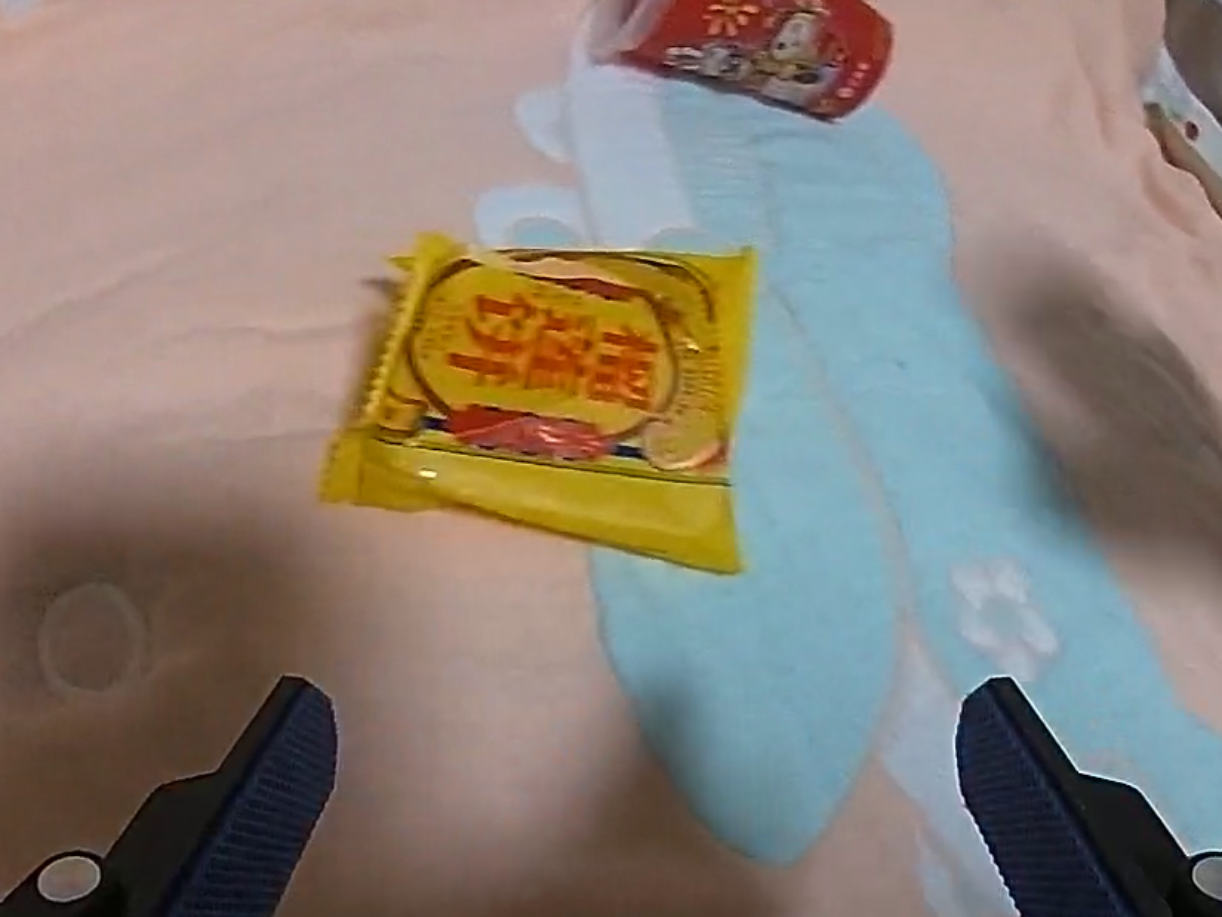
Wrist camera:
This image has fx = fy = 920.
the red paper cup z-depth - 32.6cm
the peach blanket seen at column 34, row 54 z-depth - 24.6cm
the yellow snack packet z-depth - 19.1cm
the yellow snack packet est. width - 5.9cm
